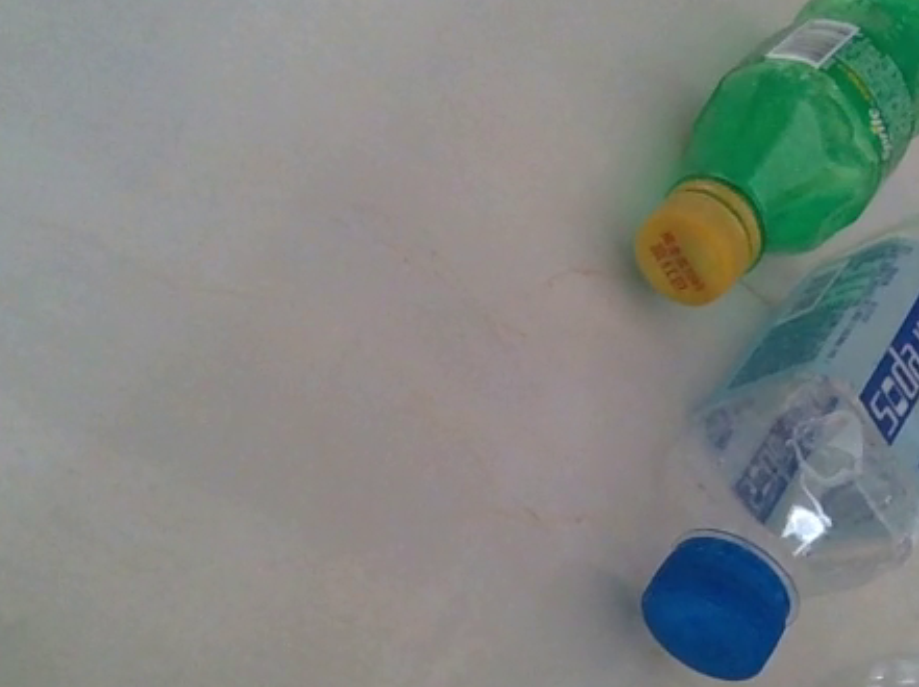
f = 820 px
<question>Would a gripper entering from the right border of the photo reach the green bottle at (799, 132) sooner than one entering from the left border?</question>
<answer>yes</answer>
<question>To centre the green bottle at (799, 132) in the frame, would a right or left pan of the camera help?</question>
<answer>right</answer>
